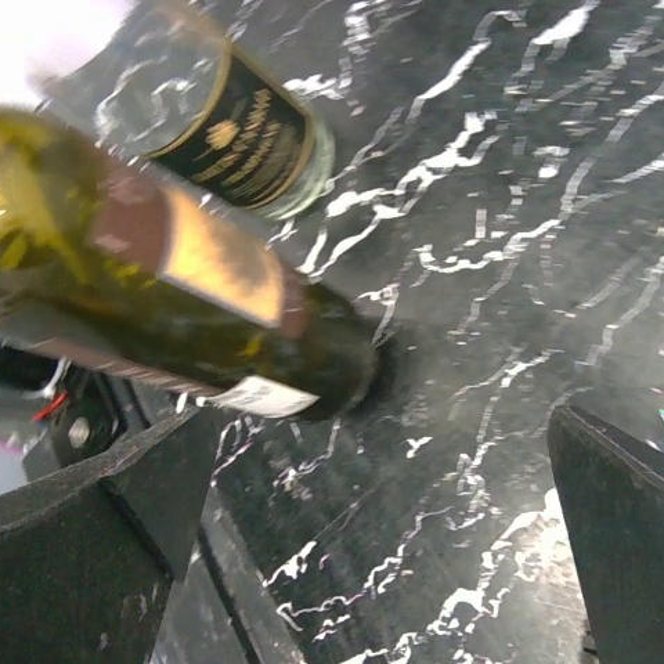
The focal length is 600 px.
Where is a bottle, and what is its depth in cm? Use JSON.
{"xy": [60, 252], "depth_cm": 17.6}
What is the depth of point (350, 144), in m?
0.389
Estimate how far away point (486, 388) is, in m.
0.317
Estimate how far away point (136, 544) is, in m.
0.101
